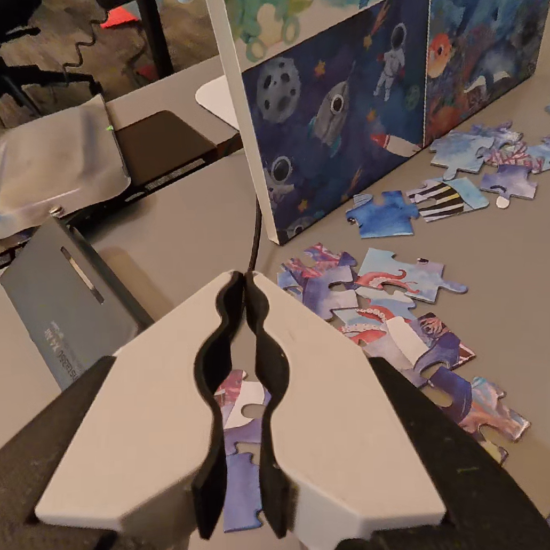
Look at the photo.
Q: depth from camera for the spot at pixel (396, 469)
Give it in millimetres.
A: 70 mm
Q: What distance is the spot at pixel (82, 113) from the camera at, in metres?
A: 0.432 m
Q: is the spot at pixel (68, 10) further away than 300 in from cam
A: No
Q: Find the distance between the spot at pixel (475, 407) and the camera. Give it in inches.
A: 8.2 in
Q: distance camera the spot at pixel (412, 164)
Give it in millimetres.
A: 348 mm
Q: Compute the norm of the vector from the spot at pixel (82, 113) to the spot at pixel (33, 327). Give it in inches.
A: 10.7 in
